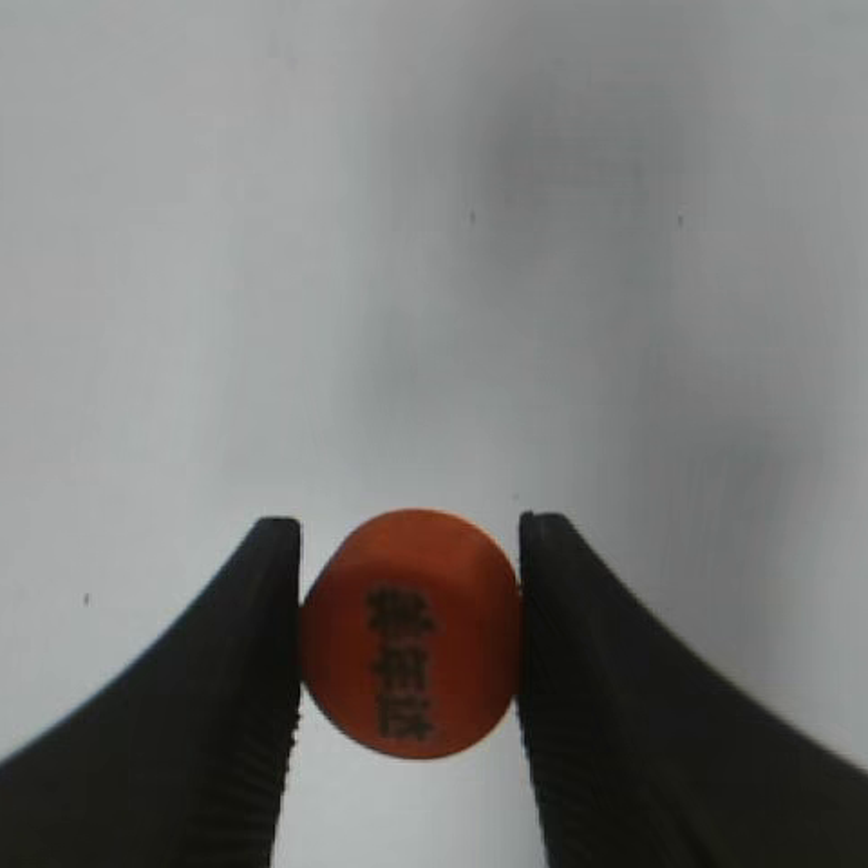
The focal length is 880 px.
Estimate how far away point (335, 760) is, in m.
0.22
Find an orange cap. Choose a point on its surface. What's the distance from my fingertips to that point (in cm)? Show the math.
Where the fingertips would meet: pixel (413, 587), depth ≈ 12.1 cm
Orange cap: pixel (411, 613), depth ≈ 10.4 cm
Ahead = object depth - fingertip depth = 10.4 - 12.1 = -1.7 cm
Right of the fingertips ≈ 0.0 cm
Down from the fingertips ≈ 0.0 cm
Total distance = sqrt(ahead^2 + right^2 + down^2) = sqrt((-1.7)^2 + 0.0^2 + 0.0^2) = 1.7 cm
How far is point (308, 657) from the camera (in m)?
0.11
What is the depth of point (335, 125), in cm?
21.2
